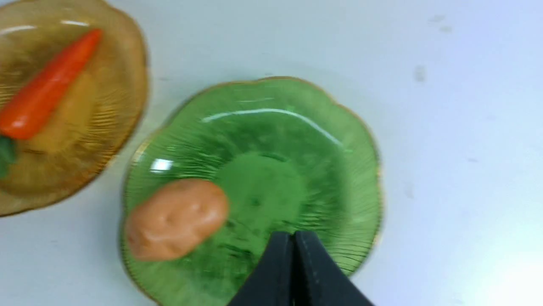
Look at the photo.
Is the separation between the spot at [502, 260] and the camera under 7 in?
No.
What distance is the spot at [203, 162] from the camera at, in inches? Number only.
15.9
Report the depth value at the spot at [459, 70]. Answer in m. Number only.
0.418
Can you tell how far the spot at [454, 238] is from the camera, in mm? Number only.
382
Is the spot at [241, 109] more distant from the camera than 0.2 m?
Yes.
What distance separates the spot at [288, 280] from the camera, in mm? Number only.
88
